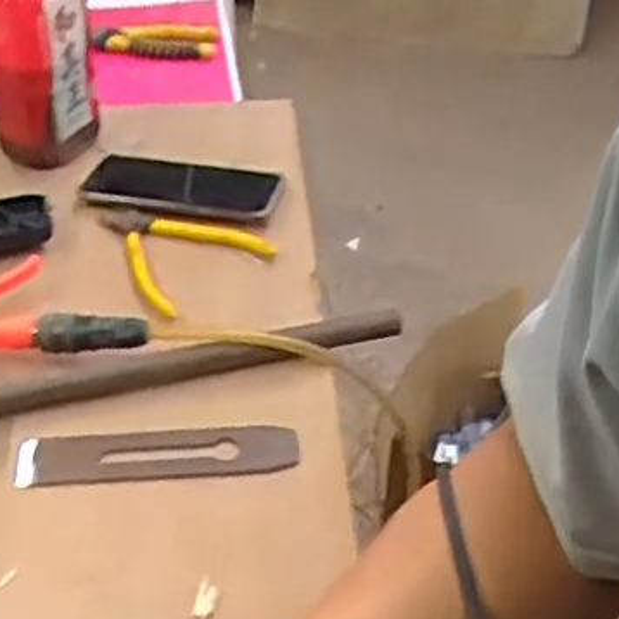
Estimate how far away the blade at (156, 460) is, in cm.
63.0
